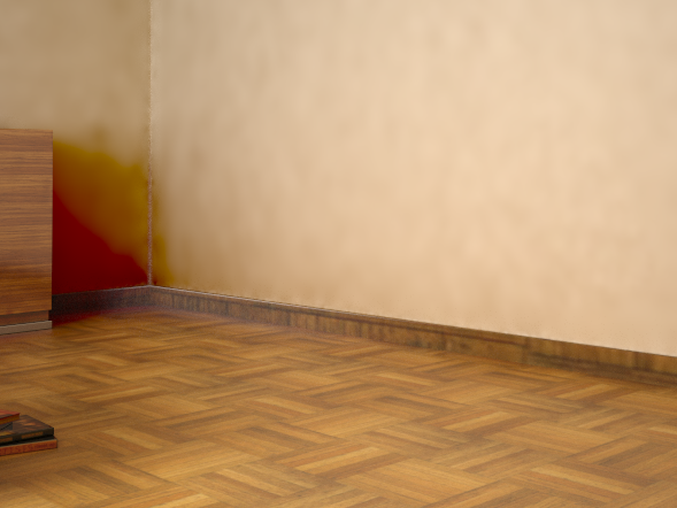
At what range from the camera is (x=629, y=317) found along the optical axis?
3.40m

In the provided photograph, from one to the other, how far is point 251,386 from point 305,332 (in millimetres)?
1095

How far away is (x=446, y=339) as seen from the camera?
3.99m

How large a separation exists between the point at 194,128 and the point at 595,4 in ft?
7.94

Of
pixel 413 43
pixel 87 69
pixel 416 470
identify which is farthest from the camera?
pixel 87 69

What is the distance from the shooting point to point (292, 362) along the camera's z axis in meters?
3.81

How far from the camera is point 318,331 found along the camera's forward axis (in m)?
4.51

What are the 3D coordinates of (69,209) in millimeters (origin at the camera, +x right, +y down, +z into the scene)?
(-1360, -227, 5187)

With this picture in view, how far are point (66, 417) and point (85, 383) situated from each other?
1.58 ft

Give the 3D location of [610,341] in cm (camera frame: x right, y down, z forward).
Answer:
(91, 29, 346)

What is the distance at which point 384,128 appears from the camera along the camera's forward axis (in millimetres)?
4171

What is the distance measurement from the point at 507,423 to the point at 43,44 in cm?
326

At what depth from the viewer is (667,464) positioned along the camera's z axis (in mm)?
2468

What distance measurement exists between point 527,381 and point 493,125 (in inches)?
37.2

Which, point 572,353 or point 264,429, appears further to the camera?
point 572,353

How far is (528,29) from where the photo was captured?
3.60 m

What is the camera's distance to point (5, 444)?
8.74 ft

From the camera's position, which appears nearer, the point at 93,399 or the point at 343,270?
the point at 93,399

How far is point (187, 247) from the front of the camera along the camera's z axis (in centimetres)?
526

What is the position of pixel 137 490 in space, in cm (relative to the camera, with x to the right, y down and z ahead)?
(-44, 51, 235)

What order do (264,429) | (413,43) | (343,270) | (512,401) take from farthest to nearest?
1. (343,270)
2. (413,43)
3. (512,401)
4. (264,429)

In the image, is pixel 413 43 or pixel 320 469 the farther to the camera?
pixel 413 43

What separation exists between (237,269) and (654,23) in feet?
8.03
